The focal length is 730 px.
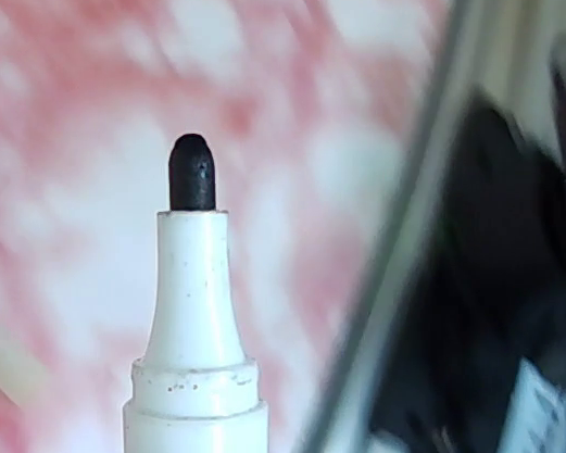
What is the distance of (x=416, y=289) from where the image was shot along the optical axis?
317mm

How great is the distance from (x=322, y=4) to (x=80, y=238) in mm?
180

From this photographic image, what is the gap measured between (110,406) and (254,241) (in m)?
0.09

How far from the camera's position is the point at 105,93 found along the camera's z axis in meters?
0.27

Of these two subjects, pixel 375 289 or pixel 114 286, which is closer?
pixel 114 286

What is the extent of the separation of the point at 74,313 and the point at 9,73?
0.09m

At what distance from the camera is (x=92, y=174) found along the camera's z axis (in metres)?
0.26

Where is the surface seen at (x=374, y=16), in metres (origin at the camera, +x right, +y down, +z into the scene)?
(0.049, -0.109, 0.372)

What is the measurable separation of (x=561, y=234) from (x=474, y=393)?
0.254ft

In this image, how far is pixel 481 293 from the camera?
1.036 feet

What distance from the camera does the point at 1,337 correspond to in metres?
0.22

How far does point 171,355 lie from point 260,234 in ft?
0.72

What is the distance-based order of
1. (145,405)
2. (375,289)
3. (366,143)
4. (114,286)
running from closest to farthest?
(145,405) → (114,286) → (375,289) → (366,143)

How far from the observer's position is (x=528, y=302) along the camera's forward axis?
30.2 centimetres

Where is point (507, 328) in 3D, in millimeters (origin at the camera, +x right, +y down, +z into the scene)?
(102, 45, 317)

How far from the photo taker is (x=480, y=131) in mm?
368

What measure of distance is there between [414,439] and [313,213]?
101 mm

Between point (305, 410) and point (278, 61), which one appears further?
point (278, 61)

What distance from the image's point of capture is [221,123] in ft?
0.97

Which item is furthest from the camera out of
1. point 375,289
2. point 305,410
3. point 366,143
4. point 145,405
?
point 366,143

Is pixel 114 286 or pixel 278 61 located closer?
pixel 114 286

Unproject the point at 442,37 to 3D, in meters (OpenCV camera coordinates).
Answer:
(0.091, -0.105, 0.397)

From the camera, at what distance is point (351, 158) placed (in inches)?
12.89
